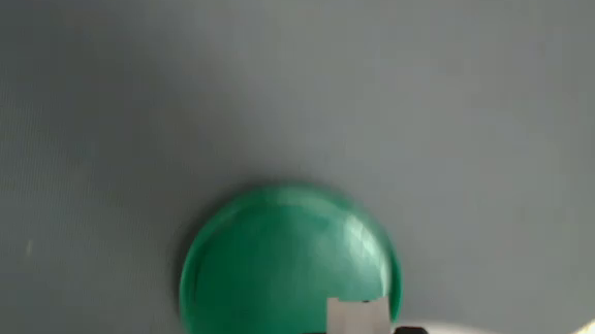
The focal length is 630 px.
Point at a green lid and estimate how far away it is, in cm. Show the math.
Pixel: (285, 247)
Opposite edges: (184, 321), (379, 227)
Size in the image = √((379 - 184)² + (321 - 227)²) = 216 px
Physical size ≈ 8.5 cm
Distance from the camera = focal length × physical size / size in the image = 630 × 8.5 / 216 = 24.8 cm
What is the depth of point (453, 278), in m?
0.255
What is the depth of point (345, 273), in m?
0.248
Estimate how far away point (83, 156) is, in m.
0.231
